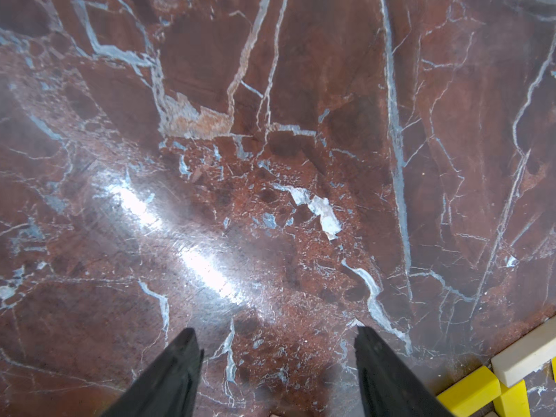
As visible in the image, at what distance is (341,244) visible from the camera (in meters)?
0.160

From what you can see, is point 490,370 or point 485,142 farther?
point 490,370

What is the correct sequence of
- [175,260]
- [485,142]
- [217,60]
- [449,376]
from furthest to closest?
[449,376], [485,142], [175,260], [217,60]

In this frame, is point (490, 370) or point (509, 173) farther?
point (490, 370)

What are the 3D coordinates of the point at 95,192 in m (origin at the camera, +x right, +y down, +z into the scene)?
(-0.093, -0.008, 0.118)

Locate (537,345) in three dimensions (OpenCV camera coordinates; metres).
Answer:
(0.259, 0.128, 0.233)

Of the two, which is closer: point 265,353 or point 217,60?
point 217,60

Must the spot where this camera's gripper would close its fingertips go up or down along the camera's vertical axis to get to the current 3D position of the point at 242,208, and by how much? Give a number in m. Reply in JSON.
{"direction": "up", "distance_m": 0.050}

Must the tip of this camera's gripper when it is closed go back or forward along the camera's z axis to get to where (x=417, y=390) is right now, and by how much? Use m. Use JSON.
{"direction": "back", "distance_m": 0.032}

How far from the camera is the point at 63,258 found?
12.5 cm

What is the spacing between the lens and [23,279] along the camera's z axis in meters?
0.124

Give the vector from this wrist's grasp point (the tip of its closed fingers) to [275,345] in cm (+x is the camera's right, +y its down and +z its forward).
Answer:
(-0.2, 4.6, 8.0)

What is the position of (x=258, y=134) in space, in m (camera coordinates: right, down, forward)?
(-0.011, -0.037, 0.126)

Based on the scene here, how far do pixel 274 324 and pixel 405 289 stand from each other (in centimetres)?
10.6

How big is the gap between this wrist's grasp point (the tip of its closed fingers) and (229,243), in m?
0.063

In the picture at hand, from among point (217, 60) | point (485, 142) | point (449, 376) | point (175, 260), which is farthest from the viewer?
point (449, 376)

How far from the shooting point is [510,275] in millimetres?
208

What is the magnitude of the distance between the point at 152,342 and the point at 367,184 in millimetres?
170

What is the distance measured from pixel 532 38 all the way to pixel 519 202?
107mm

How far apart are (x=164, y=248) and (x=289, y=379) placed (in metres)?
0.143

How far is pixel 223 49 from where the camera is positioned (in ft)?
0.365

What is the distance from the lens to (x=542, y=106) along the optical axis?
6.29 inches

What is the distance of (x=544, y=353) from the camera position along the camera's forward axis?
0.234 meters

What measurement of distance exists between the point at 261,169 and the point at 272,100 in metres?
0.035

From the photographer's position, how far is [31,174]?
0.110 meters

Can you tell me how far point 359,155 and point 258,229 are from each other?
2.94 inches

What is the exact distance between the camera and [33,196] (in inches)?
4.46
